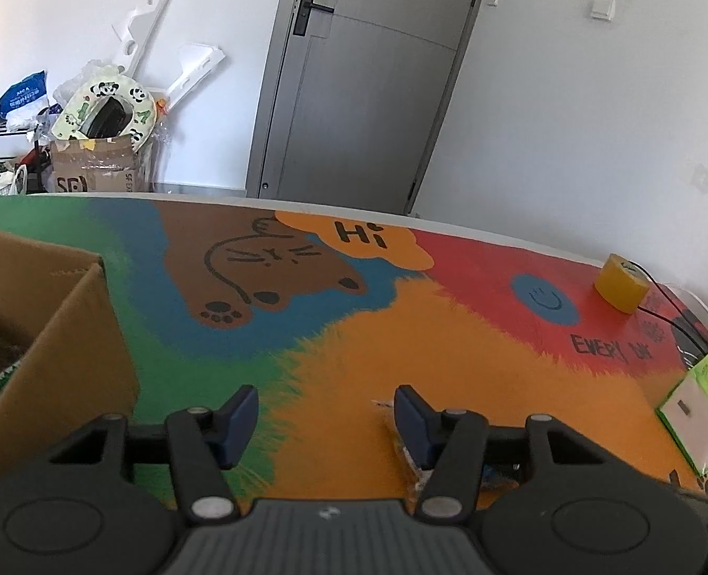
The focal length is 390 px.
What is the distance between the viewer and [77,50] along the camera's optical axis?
1.17m

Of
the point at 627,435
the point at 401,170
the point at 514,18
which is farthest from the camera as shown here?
the point at 401,170

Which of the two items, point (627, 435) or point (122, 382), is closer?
point (122, 382)

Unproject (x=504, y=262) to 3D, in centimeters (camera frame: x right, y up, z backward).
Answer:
(18.4, 3.2, -45.3)

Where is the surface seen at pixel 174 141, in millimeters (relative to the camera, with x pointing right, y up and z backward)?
(-827, 693, -1599)

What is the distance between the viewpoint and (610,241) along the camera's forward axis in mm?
888

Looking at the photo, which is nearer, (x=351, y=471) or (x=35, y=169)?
(x=351, y=471)

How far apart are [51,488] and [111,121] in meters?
1.64

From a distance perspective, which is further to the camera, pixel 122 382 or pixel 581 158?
pixel 581 158

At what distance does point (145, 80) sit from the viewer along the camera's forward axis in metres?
1.37

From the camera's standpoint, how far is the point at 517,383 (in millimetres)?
286

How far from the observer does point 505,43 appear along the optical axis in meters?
1.30

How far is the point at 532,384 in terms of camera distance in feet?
0.95

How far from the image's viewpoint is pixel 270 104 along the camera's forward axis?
5.283 ft

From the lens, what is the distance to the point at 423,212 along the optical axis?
78.22 inches

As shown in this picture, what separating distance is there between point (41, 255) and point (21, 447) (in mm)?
81

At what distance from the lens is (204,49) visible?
4.351 ft

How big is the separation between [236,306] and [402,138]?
179.8cm

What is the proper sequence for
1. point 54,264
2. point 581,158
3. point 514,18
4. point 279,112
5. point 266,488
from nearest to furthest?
point 54,264 → point 266,488 → point 581,158 → point 514,18 → point 279,112

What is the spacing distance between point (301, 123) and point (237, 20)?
1.939ft

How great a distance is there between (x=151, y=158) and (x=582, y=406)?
67.45 inches

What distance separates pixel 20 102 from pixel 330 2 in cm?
148.2

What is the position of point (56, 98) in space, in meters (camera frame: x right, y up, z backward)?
(-1.138, 0.759, -1.057)
